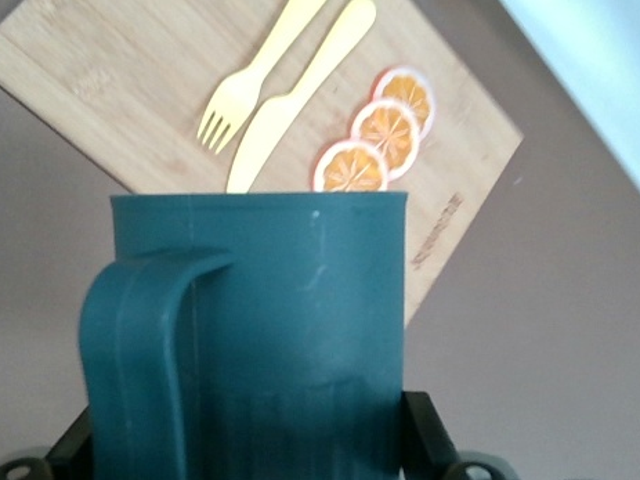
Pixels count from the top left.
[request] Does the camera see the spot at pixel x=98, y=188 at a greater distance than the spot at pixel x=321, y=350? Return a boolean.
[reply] True
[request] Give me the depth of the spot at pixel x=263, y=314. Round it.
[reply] 4 inches
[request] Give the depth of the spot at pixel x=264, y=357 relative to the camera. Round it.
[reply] 4 inches
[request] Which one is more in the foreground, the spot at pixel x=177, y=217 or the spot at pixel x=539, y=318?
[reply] The spot at pixel x=177, y=217
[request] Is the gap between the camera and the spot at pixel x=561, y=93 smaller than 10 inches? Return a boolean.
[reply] False
